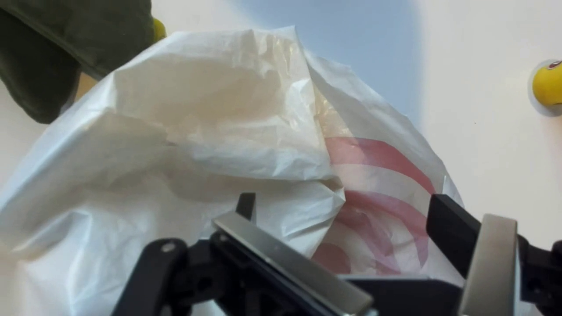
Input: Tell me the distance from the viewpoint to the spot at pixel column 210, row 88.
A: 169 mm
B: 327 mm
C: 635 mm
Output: A
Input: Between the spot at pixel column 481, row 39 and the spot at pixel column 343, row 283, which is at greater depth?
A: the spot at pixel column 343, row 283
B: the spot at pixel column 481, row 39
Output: B
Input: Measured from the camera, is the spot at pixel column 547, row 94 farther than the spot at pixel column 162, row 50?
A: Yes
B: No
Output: A
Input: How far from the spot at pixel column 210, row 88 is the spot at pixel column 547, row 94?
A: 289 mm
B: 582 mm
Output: A
